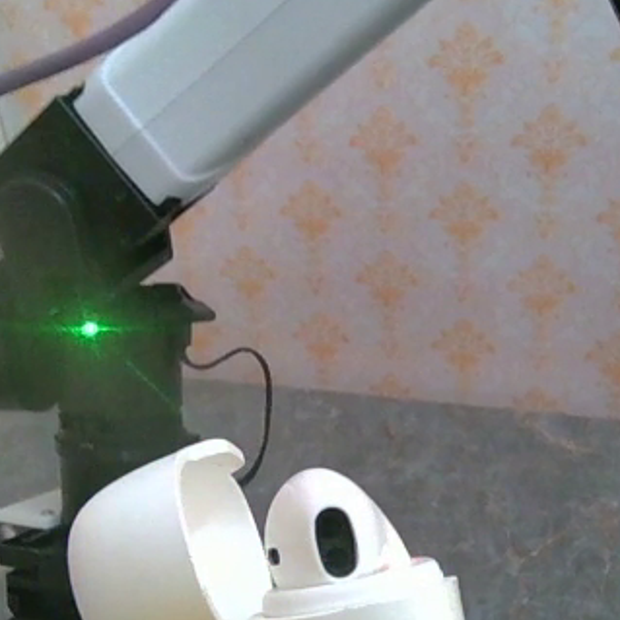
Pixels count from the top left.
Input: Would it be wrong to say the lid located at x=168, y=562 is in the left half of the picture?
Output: no
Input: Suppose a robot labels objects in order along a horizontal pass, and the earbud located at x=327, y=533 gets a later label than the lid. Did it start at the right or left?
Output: left
